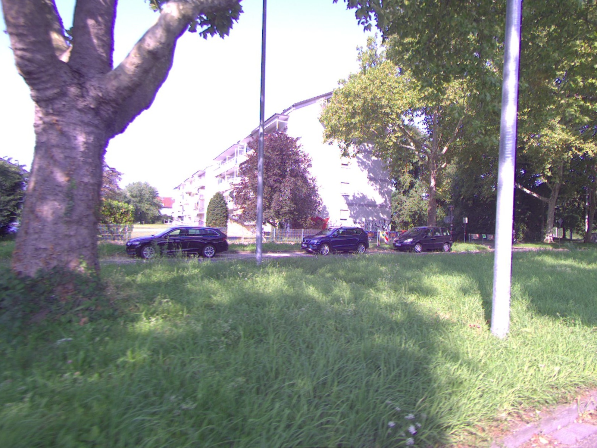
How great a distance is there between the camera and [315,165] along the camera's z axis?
36893mm

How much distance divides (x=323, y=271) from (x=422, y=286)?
8.36 feet

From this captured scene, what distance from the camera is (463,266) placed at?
975 centimetres

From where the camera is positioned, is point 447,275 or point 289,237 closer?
point 447,275

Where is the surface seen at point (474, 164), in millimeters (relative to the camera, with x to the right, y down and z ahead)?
(20018, -6513, 40683)

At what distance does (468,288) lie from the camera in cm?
650

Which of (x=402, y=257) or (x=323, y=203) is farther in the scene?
(x=323, y=203)

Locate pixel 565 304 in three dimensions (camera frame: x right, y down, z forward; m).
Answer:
(3.99, 1.16, 5.25)

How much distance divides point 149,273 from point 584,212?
66.2 metres

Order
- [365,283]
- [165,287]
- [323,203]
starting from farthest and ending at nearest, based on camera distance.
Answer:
[323,203] → [365,283] → [165,287]

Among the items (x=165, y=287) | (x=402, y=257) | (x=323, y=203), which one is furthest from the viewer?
(x=323, y=203)

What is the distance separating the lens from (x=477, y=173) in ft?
138

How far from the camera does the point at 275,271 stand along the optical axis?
27.3 ft

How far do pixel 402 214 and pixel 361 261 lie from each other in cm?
5008

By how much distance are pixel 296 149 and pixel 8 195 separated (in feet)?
61.5

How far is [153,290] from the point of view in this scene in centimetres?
603

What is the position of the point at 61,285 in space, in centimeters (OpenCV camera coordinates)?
(-259, 64, 418)

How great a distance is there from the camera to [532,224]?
4740 centimetres

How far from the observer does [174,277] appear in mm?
7025

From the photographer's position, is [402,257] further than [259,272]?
Yes

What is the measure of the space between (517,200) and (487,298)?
52.0 meters

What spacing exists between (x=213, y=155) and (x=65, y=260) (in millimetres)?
59785

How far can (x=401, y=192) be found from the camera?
196ft
